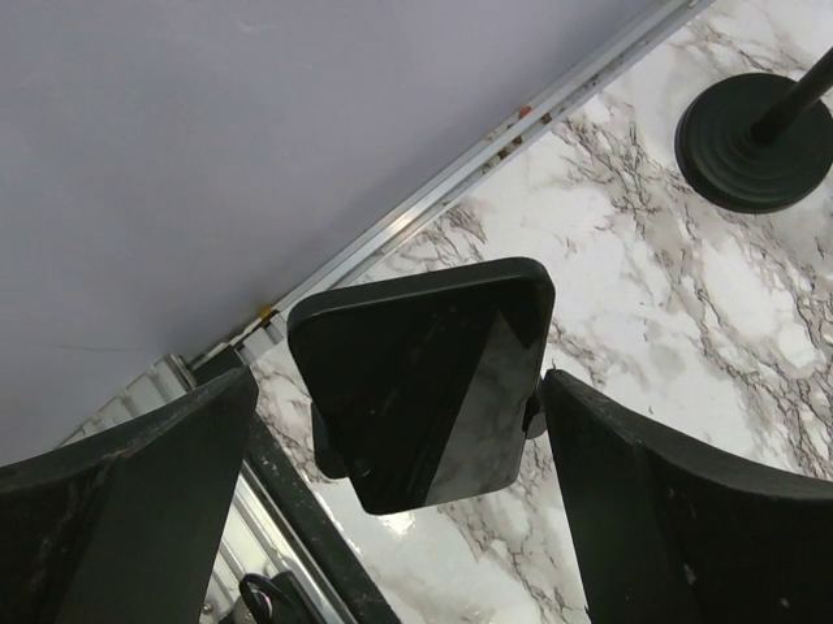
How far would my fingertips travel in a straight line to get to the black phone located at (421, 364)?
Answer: 1.2 centimeters
